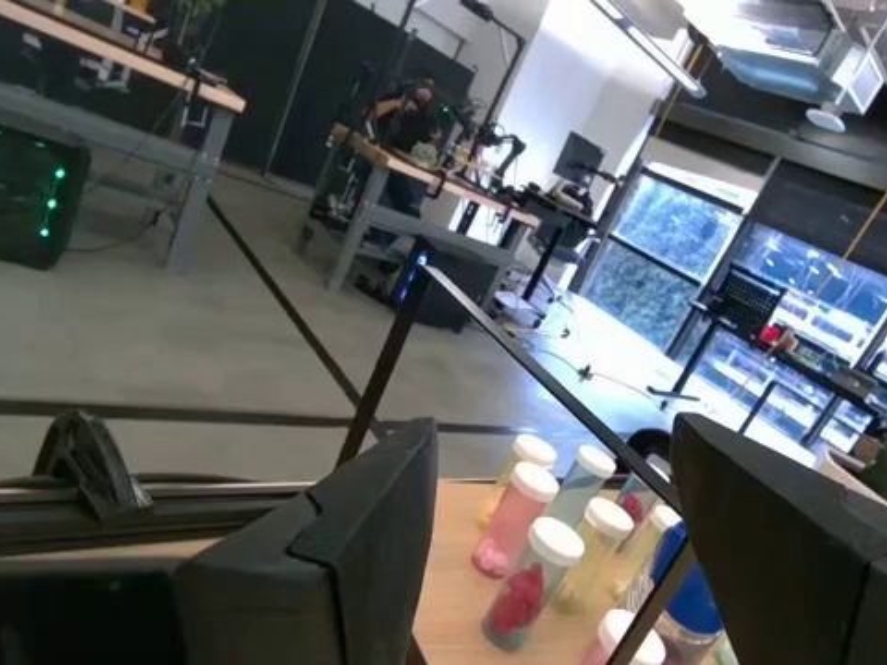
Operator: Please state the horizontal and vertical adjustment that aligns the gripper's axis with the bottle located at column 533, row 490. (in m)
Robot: To line the gripper up with the bottle located at column 533, row 490 in its own frame, it should move 0.007 metres to the right and 0.126 metres down.
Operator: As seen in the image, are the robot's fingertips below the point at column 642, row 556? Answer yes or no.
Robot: No.
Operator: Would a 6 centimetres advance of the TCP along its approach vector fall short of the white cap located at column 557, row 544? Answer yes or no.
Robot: Yes
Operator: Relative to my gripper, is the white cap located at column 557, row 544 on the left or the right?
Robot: From what I can see, right.
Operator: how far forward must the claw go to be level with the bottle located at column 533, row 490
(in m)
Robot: It's 0.170 metres.
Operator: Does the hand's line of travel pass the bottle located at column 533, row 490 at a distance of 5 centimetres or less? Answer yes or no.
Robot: No
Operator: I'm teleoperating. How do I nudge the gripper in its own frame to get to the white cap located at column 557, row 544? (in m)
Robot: You'd move 0.016 metres to the right, 0.127 metres down and 0.129 metres forward.
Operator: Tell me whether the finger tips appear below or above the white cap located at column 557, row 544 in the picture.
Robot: In the picture, the finger tips are above the white cap located at column 557, row 544.
